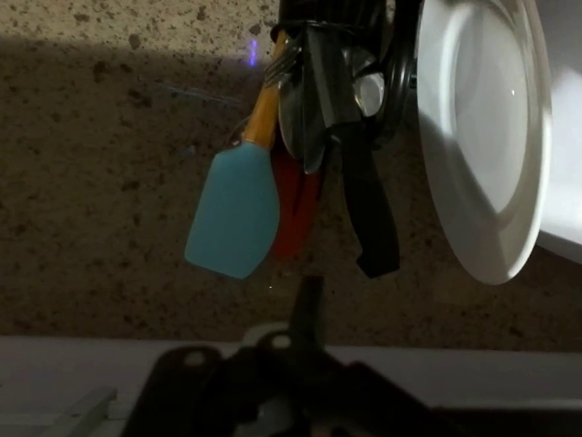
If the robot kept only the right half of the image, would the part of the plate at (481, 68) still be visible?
yes
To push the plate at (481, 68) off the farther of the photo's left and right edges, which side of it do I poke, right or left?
right
